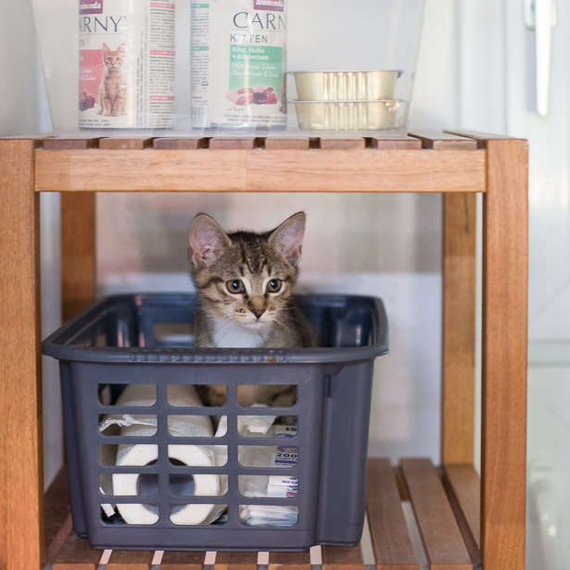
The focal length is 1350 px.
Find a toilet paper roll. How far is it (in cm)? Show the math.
Position in the image: (198, 480)
Endpoints: (112, 477), (222, 489)
Size in pixels = sqrt((222 - 112)^2 + (489 - 477)^2) = 111 px
Actual size ≈ 8.6 cm
Depth = focal length * actual size / size in pixels = 1350 * 8.6 / 111 = 104.6 cm
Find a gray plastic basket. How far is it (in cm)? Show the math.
Position in the image: (170, 484)
Endpoints: (65, 418), (366, 432)
Size in pixels = sqrt((366 - 65)^2 + (432 - 418)^2) = 301 px
Actual size ≈ 23.5 cm
Depth = focal length * actual size / size in pixels = 1350 * 23.5 / 301 = 105.4 cm
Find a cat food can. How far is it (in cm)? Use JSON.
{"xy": [126, 58], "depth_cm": 103.3}
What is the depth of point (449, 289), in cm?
136.4
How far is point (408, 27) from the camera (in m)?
1.16
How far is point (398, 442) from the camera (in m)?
1.43
